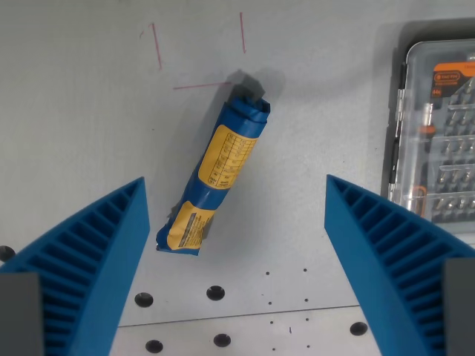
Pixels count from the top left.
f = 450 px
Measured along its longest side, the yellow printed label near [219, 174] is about 5 cm.
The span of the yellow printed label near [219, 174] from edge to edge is 3 cm.
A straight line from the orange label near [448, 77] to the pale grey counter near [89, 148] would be 29 cm long.
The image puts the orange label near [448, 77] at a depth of 34 cm.
